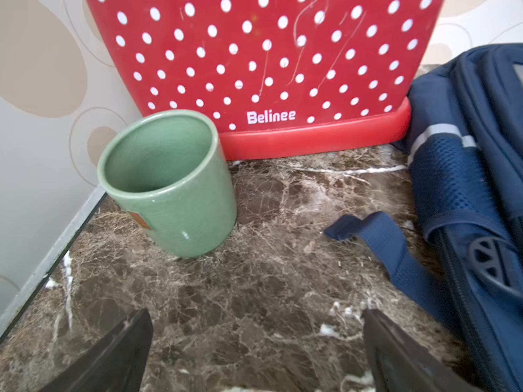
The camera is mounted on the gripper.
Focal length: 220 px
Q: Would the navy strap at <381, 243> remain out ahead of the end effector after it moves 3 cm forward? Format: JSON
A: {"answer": true}
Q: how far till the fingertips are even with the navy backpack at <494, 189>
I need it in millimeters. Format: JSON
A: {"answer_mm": 76}
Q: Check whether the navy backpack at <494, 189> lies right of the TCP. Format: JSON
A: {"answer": true}
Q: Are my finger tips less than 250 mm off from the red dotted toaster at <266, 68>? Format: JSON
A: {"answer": true}
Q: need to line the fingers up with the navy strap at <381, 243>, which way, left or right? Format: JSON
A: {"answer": "right"}
